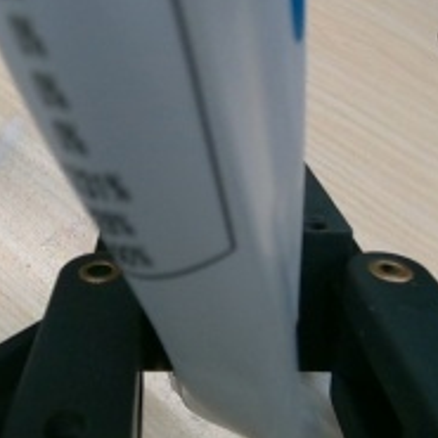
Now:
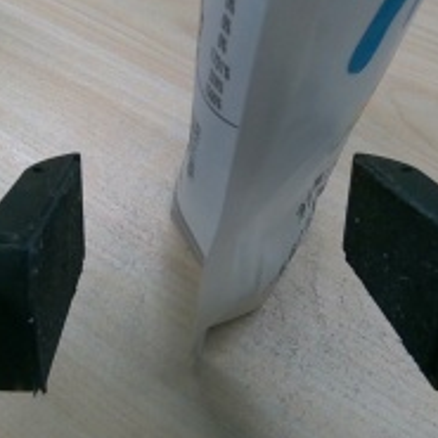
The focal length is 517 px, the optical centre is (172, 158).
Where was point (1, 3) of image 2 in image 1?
[55, 163]
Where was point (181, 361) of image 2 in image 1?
out of view
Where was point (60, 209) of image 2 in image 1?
on the gripper
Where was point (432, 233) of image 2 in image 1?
on the gripper
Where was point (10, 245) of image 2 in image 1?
on the gripper
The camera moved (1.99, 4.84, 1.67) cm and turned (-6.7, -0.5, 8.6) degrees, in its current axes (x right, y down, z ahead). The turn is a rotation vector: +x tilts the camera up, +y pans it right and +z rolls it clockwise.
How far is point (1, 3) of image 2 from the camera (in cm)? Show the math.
Match in image 1: (55, 163)
Lens distortion: small
With the camera's turn undone = (55, 163) rotated by (6.7, 0.5, -8.6) degrees = (57, 120)
Parallax in y = 120 − 3 = 117 px
Pixels from centre = 120 − 158 = -38 px
Depth = (focal length × move down − pixels from centre × move ahead) / parallax = (517 × 4.84 − (-38) × 1.67) / 117 = (2502.28 − (-63.46)) / 117 = 2565.74 / 117 = 21.9 cm
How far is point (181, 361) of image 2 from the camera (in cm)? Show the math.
Match in image 1: out of view, so can't triangulate
Depth ≈ 13.7 cm
